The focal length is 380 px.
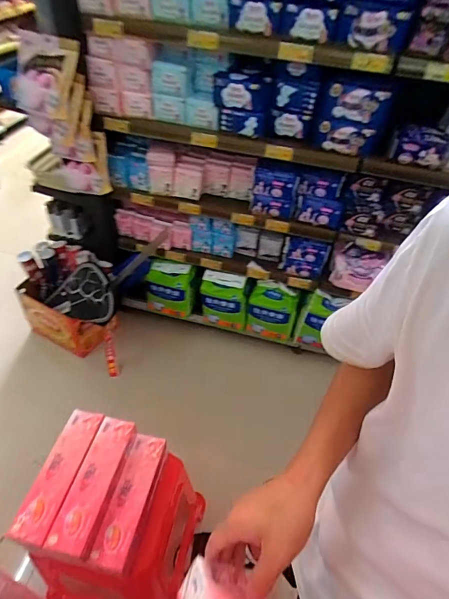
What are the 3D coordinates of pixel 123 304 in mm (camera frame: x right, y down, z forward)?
(-474, 22, 1774)

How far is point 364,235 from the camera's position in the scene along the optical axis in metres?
1.314

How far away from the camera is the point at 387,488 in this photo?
0.347 meters

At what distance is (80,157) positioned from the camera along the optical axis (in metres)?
1.201

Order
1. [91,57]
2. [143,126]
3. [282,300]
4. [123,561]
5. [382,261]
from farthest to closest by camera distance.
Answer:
[282,300] → [382,261] → [143,126] → [91,57] → [123,561]

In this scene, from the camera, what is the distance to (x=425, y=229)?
0.258 metres

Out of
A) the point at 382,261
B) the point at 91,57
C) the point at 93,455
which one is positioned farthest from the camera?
the point at 382,261

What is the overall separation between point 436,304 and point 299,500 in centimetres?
23.5

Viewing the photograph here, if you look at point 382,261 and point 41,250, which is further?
point 41,250

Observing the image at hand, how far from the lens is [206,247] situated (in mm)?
1550

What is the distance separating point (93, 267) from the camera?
4.426 feet

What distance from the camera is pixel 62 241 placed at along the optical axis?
1591mm

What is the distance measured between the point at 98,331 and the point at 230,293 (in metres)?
0.571

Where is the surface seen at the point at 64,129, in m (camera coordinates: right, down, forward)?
(-0.474, -0.502, 1.116)

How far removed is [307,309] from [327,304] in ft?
0.262

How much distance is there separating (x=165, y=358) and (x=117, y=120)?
38.63 inches

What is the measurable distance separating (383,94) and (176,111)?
601 mm

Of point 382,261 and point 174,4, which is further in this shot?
point 382,261

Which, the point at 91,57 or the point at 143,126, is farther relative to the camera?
the point at 143,126

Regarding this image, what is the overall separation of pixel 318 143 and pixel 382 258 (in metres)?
0.489

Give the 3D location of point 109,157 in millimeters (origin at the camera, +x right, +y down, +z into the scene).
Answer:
(-401, -497, 1317)

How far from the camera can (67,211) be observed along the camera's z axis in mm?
1542

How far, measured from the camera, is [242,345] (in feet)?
6.017
